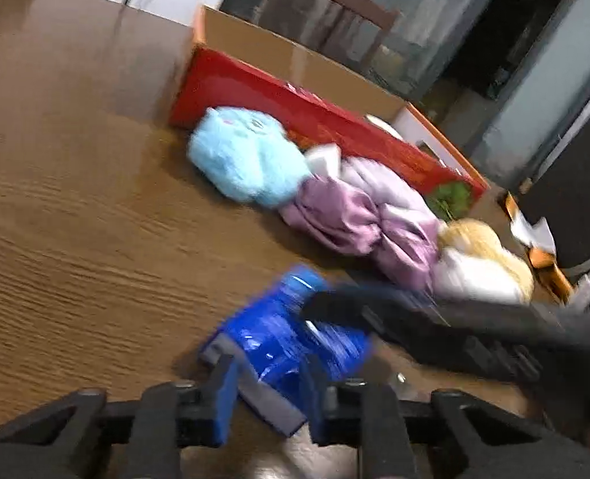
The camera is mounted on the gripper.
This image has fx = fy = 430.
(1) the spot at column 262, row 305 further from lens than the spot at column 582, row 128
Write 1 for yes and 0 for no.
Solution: 0
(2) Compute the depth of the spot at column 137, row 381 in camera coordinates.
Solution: 155mm.
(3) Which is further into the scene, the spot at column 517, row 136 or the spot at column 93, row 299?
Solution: The spot at column 517, row 136.
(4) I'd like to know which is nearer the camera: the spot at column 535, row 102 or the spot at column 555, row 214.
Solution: The spot at column 555, row 214.
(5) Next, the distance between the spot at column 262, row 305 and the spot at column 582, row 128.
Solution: 859mm.
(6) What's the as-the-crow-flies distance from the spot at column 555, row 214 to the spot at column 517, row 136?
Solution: 2143mm.
